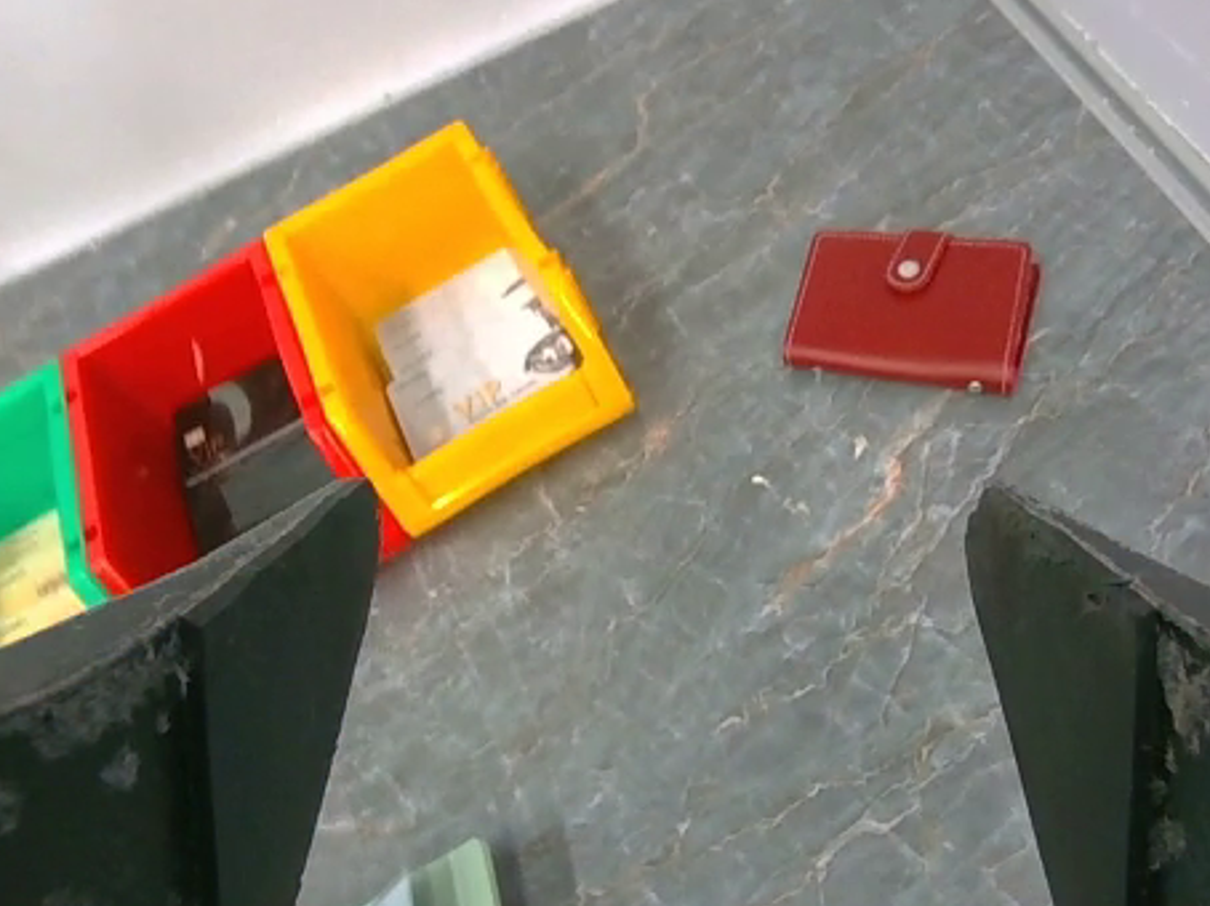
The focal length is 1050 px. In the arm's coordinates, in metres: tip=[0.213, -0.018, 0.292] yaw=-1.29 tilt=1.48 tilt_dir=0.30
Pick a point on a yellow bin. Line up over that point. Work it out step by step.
Yellow bin: at (435, 209)
Spot straight below the gripper: (897, 852)
Error right in the picture: about -0.195 m
Error up in the picture: about 0.317 m
Picture right, in the arm's axes = (cos(yaw), sin(yaw)) = (cos(-1.29), sin(-1.29)) = (0.277, -0.961)
Picture up, in the arm's axes = (-sin(yaw), cos(yaw)) = (0.961, 0.277)
Move = error right * picture right + error up * picture up = -0.195 * (0.277, -0.961) + 0.317 * (0.961, 0.277) = (0.251, 0.275) m
New position = tip + move = (0.213, -0.018) + (0.251, 0.275) = (0.464, 0.257) m
Distance to move = sqrt(0.251^2 + 0.275^2) = 0.372 m
Lined up to begin with (within 0.02 m)? 0.372 >= 0.02, so no
